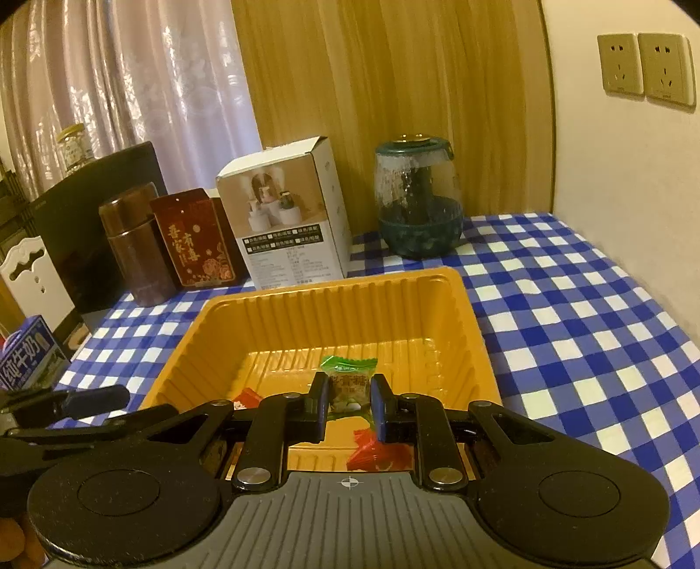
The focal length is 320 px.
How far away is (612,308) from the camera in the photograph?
0.983ft

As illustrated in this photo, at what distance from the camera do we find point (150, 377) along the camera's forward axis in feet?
1.14

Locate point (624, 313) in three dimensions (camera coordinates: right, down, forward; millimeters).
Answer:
(326, 13, 288)

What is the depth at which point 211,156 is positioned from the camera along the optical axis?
4.120 ft

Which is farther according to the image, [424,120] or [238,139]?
[238,139]

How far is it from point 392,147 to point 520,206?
0.976ft

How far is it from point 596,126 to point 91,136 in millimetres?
1905

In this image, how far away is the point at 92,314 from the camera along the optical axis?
75.3 centimetres

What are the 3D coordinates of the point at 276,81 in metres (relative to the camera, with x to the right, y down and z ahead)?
(-0.112, -0.341, 0.413)

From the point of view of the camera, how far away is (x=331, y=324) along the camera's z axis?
1.107ft

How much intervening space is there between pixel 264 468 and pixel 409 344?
0.915 feet

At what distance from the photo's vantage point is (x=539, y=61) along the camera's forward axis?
0.37 m

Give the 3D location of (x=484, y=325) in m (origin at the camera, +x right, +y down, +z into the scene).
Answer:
(0.144, 0.024, 0.329)

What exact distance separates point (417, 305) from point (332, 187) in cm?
21.9

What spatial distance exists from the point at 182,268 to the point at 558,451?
0.54 meters

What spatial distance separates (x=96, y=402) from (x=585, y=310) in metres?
0.48

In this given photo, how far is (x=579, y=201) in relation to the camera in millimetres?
440

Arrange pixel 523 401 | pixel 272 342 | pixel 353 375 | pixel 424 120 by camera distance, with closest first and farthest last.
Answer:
pixel 353 375 → pixel 523 401 → pixel 272 342 → pixel 424 120

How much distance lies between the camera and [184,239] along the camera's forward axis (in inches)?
17.93

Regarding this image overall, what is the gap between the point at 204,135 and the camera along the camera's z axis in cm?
119.3

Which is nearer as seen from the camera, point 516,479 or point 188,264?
point 516,479

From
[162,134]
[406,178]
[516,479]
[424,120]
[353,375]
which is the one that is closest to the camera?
[516,479]

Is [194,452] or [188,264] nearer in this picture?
[194,452]
